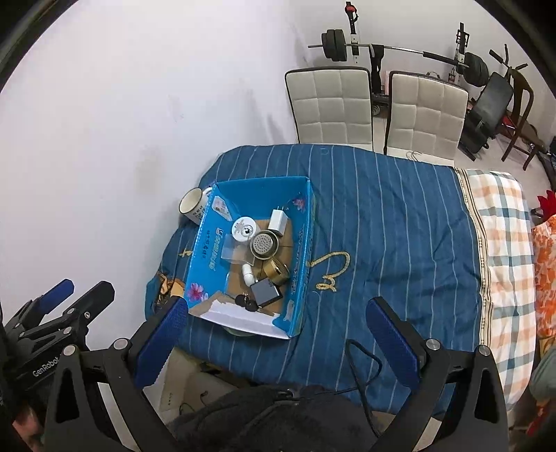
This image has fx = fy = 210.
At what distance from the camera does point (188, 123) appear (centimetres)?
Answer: 64.4
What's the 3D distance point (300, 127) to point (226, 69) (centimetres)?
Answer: 51.0
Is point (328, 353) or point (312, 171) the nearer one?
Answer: point (328, 353)
